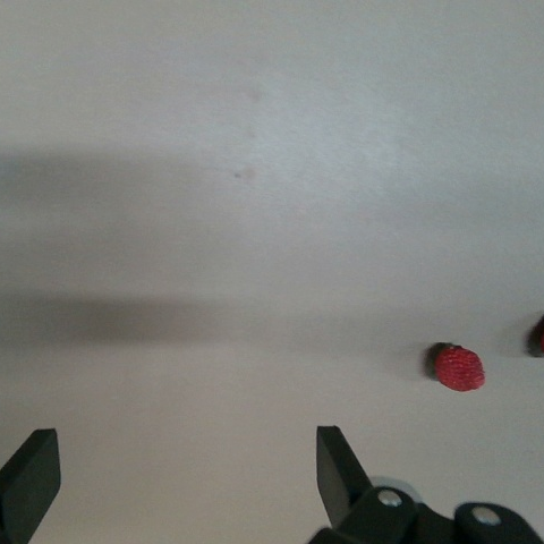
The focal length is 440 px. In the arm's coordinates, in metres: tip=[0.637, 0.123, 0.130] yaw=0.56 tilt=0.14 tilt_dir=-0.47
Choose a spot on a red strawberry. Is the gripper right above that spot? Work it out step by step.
Red strawberry: at (457, 365)
Where the gripper would land: (184, 317)
Offset right in the image ≈ 0.187 m
Offset up in the image ≈ -0.038 m
Image right, in the arm's axes = (cos(yaw), sin(yaw)) = (cos(0.56), sin(0.56)) = (0.847, 0.531)
Image up, in the arm's axes = (-sin(yaw), cos(yaw)) = (-0.531, 0.847)
Move = offset right × image right + offset up × image up = 0.187 × (0.847, 0.531) + (-0.038) × (-0.531, 0.847) = (0.179, 0.067) m
Goal = tip + move = (0.637, 0.123) + (0.179, 0.067) = (0.816, 0.190) m
Distance to move = √(0.179² + 0.067²) = 0.191 m
Lined up (within 0.02 m)? 0.191 ≥ 0.02, so no
